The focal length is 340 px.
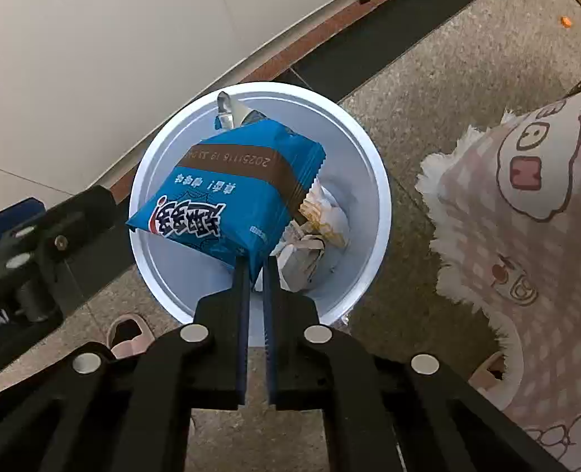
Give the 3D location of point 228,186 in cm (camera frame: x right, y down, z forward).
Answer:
(-2.4, -1.9, 13.0)

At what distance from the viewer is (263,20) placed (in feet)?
1.469

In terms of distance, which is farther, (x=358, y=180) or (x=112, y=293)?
(x=112, y=293)

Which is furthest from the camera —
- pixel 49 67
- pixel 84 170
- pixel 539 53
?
pixel 539 53

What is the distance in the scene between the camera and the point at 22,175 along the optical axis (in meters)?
0.379

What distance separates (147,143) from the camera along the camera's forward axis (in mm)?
551

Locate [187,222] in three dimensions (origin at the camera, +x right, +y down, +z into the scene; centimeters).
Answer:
(-4.0, -0.5, 13.0)

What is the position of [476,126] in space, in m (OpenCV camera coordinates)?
(0.342, -0.182, 0.538)

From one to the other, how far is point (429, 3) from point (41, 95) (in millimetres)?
729

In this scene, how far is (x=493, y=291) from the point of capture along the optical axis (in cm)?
26.0

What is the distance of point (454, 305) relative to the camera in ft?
1.712

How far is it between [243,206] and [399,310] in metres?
0.472

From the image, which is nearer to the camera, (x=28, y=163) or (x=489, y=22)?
(x=28, y=163)

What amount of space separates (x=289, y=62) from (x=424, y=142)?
0.288 m

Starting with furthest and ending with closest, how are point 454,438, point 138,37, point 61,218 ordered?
point 138,37 > point 61,218 > point 454,438

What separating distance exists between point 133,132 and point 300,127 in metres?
0.290

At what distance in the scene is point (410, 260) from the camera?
1.757 ft

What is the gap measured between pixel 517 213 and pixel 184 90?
487 mm

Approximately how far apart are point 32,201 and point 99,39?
0.259m

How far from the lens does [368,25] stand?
1.884 ft

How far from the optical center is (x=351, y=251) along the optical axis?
17.70 inches

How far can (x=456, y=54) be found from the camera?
1.803 ft

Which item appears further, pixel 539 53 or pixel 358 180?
pixel 539 53
